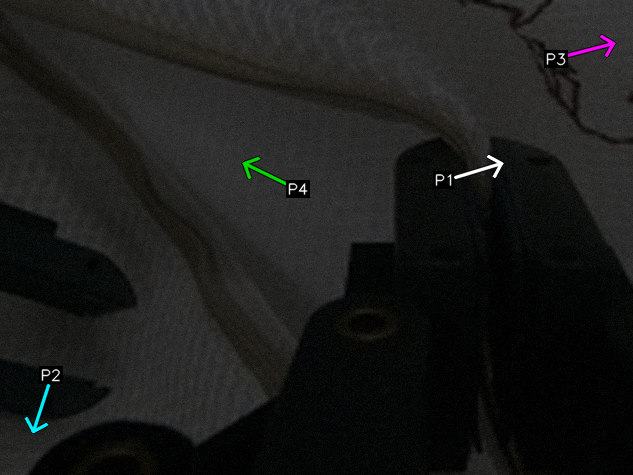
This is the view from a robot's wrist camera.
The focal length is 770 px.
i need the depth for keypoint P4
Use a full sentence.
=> The camera sees keypoint P4 at a depth of 17.3 cm.
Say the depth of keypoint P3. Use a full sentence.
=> Along the camera's viewing axis, keypoint P3 is 18.5 cm out.
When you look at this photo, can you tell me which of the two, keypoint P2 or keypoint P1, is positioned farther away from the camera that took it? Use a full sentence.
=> Of the two, keypoint P2 and keypoint P1, the farther is keypoint P2.
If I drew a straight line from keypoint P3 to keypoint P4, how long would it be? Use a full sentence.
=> The straight-line distance between keypoint P3 and keypoint P4 is 9.8 cm.
